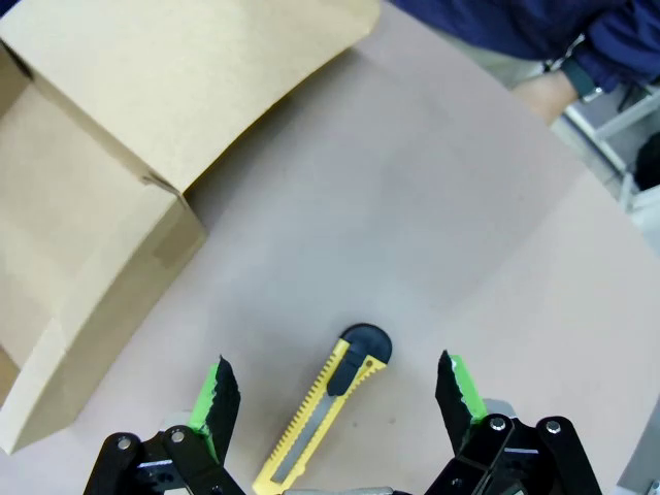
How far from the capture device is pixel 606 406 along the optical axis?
277mm

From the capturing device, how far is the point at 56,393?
0.512 ft

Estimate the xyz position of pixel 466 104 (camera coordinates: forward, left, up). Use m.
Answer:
(0.300, -0.120, 0.134)

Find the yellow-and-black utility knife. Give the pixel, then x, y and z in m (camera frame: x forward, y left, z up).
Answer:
(321, 414), at (0.233, 0.006, -0.103)

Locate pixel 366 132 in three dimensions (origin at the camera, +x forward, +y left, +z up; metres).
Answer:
(0.280, -0.028, 0.096)

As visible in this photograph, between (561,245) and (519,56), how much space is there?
26.9 centimetres

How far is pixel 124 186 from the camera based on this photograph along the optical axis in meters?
0.245

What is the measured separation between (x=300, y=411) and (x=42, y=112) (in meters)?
0.324

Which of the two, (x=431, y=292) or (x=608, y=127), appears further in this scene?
(x=608, y=127)

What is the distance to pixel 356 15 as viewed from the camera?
23.0 cm

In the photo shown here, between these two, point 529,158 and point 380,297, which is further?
point 529,158

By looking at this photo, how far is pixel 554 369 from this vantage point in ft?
0.895

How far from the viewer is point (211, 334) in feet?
0.786

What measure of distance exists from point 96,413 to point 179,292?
0.368 feet

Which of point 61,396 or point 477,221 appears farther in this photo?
point 477,221

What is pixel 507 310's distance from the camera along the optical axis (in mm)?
274

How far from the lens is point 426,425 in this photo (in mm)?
250

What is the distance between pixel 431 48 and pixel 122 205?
29.8 cm
